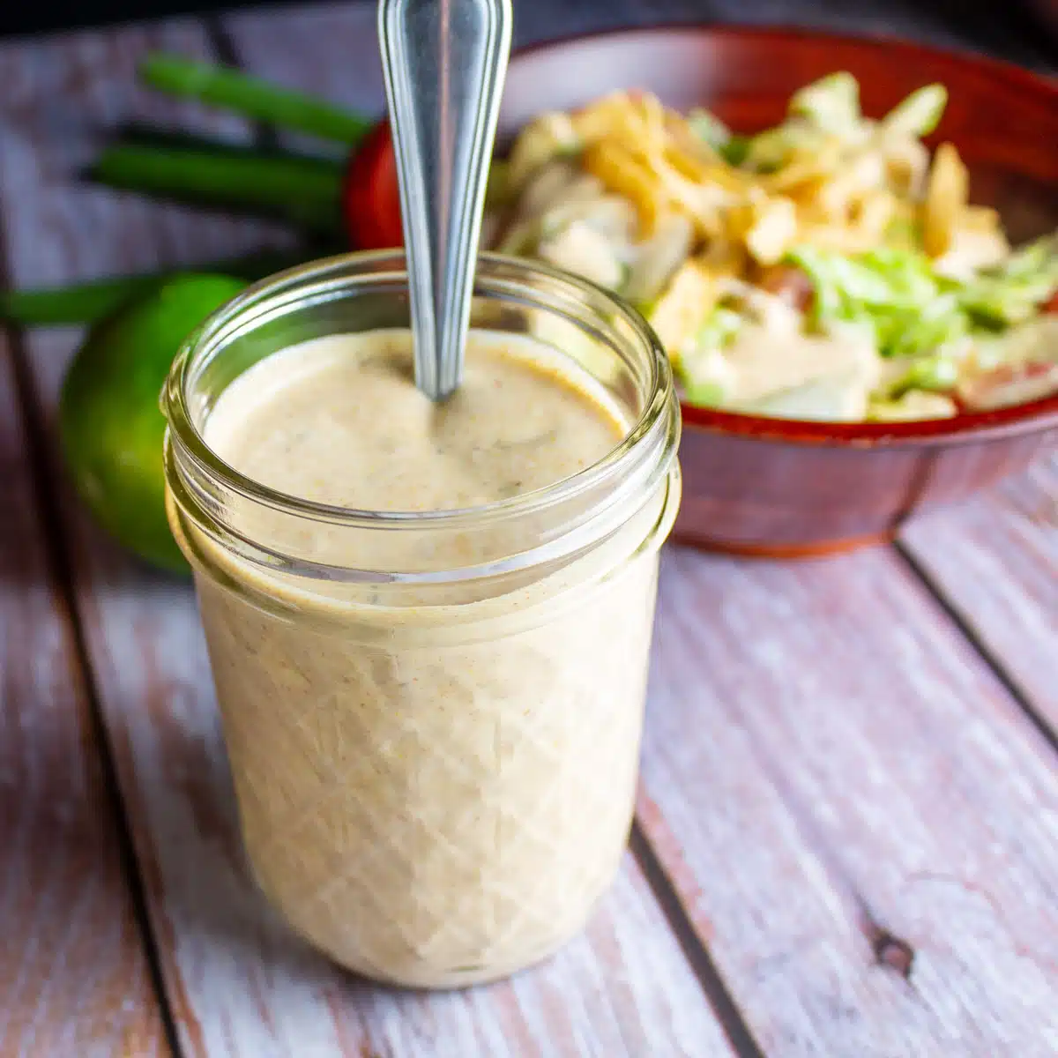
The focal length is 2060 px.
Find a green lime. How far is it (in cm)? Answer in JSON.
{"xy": [131, 409], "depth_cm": 37.2}
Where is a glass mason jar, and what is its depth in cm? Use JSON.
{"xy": [428, 644], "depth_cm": 27.6}
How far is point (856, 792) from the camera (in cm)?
35.2
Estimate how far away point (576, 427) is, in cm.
29.7
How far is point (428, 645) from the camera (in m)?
0.276
